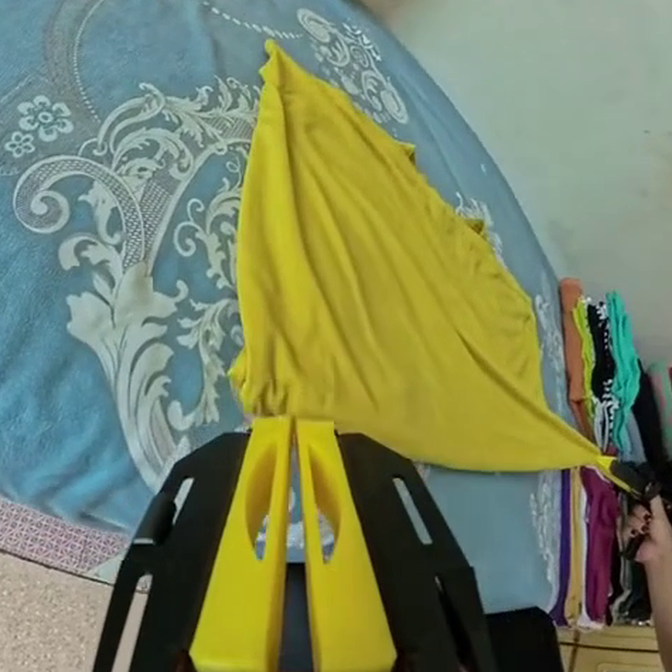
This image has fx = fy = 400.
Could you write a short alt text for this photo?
A yellow garment lies spread on a blue patterned cover, with a gripper in the foreground.
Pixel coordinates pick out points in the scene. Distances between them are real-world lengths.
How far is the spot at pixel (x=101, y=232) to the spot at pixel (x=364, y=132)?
40.4 centimetres
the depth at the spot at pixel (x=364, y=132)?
53.0 centimetres
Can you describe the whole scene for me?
A yellow piece of fabric is spread over a blue cover decorated with pale floral scrolls, and a black and yellow gripper reaches in from the bottom. At the right, a hand is by a second gripping tool that holds a corner of the fabric. Next to it is a row of folded cloth items in many colours.
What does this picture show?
It shows a piece of yellow clothing or fabric being pulled out at one corner on a blue cover with pale scrolling patterns.
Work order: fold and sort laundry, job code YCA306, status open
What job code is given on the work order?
YCA306
